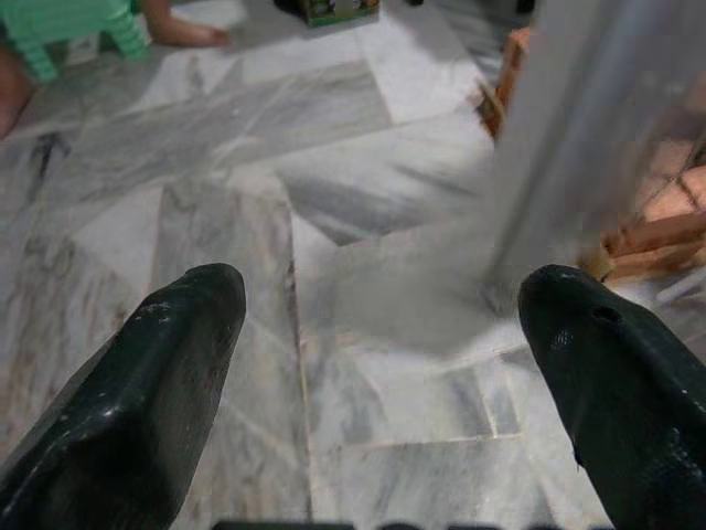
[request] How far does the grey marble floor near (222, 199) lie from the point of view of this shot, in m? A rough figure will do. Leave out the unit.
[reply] 1.00
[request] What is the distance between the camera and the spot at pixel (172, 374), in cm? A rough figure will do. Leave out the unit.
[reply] 6
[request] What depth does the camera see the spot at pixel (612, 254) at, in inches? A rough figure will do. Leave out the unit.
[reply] 31
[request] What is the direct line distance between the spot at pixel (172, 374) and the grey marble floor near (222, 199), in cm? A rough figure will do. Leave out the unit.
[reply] 99
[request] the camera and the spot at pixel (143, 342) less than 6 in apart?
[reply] Yep
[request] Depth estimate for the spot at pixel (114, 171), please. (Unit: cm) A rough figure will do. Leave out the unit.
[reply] 107
